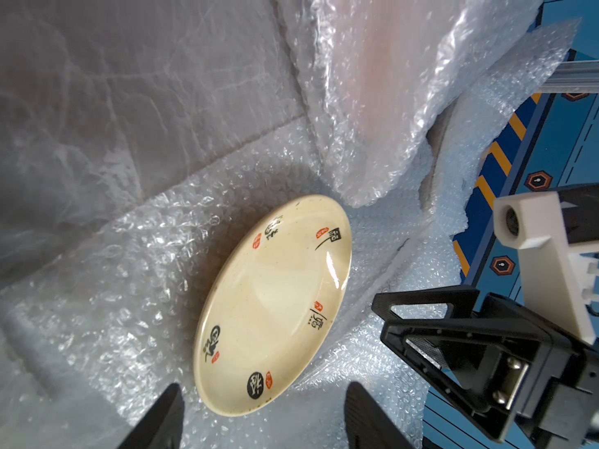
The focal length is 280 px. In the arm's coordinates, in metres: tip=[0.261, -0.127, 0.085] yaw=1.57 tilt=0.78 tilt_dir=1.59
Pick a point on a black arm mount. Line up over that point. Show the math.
Black arm mount: at (574, 392)
Where the gripper would land: (167, 300)
Error right in the picture ≈ 0.145 m
Error up in the picture ≈ -0.049 m
Picture right, in the arm's axes = (cos(yaw), sin(yaw)) = (cos(1.57), sin(1.57)) = (0.001, 1.000)
Picture up, in the arm's axes = (-sin(yaw), cos(yaw)) = (-1.000, 0.001)
Move = error right × picture right + error up × picture up = 0.145 × (0.001, 1.000) + (-0.049) × (-1.000, 0.001) = (0.049, 0.145) m
Goal = tip + move = (0.261, -0.127) + (0.049, 0.145) = (0.310, 0.018) m
Length of the move = √(0.049² + 0.145²) = 0.153 m
Lined up already (within 0.02 m)? 0.153 ≥ 0.02, so no
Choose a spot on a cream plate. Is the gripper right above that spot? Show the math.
Cream plate: at (276, 294)
Where the gripper would land: (167, 300)
Error right in the picture ≈ 0.081 m
Error up in the picture ≈ -0.038 m (as if seen from straight overhead; perspective puts the point's pixel above the landing spot)
Picture right, in the arm's axes = (cos(yaw), sin(yaw)) = (cos(1.57), sin(1.57)) = (0.001, 1.000)
Picture up, in the arm's axes = (-sin(yaw), cos(yaw)) = (-1.000, 0.001)
Move = error right × picture right + error up × picture up = 0.081 × (0.001, 1.000) + (-0.038) × (-1.000, 0.001) = (0.038, 0.081) m
Goal = tip + move = (0.261, -0.127) + (0.038, 0.081) = (0.299, -0.046) m
Length of the move = √(0.038² + 0.081²) = 0.089 m
Lined up (within 0.02 m)? 0.089 ≥ 0.02, so no
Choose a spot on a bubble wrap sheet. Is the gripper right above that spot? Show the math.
Bubble wrap sheet: at (386, 58)
Where the gripper would land: (167, 300)
Error right in the picture ≈ 0.108 m
Error up in the picture ≈ 0.103 m
Picture right, in the arm's axes = (cos(yaw), sin(yaw)) = (cos(1.57), sin(1.57)) = (0.001, 1.000)
Picture up, in the arm's axes = (-sin(yaw), cos(yaw)) = (-1.000, 0.001)
Move = error right × picture right + error up × picture up = 0.108 × (0.001, 1.000) + 0.103 × (-1.000, 0.001) = (-0.103, 0.108) m
Goal = tip + move = (0.261, -0.127) + (-0.103, 0.108) = (0.158, -0.019) m
Length of the move = √((-0.103)² + 0.108²) = 0.149 m
Lined up (within 0.02 m)? 0.149 ≥ 0.02, so no
